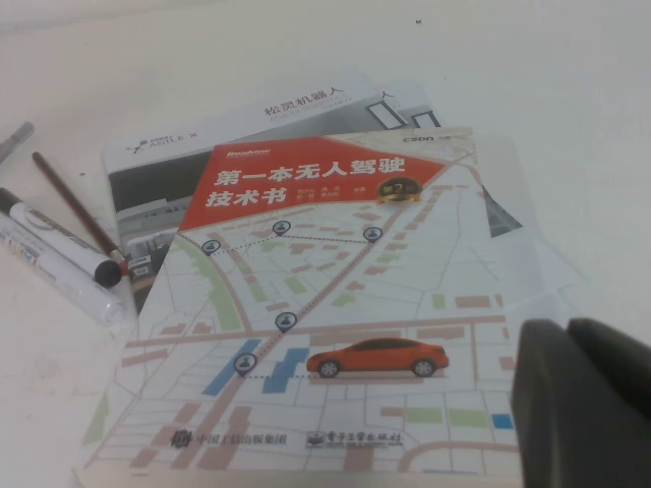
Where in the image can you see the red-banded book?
(337, 305)
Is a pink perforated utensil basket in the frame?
no
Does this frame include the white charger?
no
